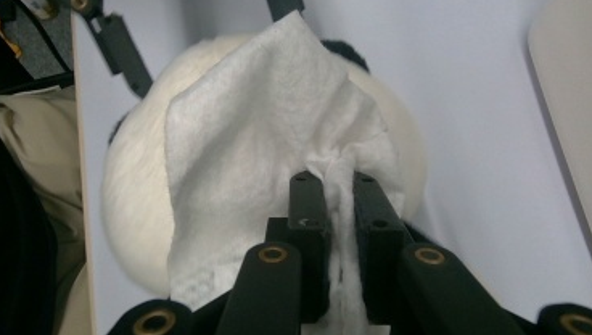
far object the white wipe at column 253, row 157 vs the point at column 306, row 261: The white wipe at column 253, row 157
nearer to lens (the point at column 494, row 44 / the point at column 427, row 205): The point at column 427, row 205
measured distance the point at column 427, row 205 to the white wipe at column 253, row 157: 15.8 centimetres
measured depth of the point at column 16, row 313: 28.6 centimetres
the point at column 372, row 182 depth: 9.7 centimetres
sensor-to-point at column 240, row 66 distance: 9.3 centimetres
